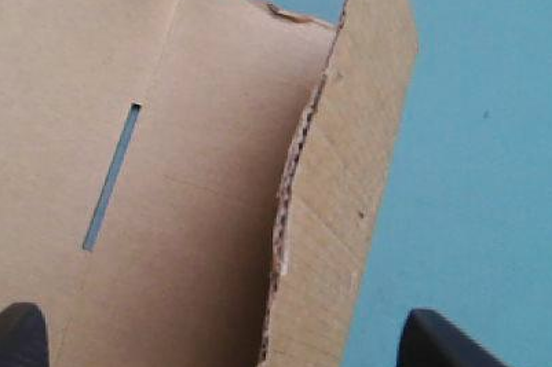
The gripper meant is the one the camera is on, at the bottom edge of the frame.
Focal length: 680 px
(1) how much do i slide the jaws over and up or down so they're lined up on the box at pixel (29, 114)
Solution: 73 mm left; 3 mm up.
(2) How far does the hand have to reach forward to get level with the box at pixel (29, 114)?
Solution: 148 mm.
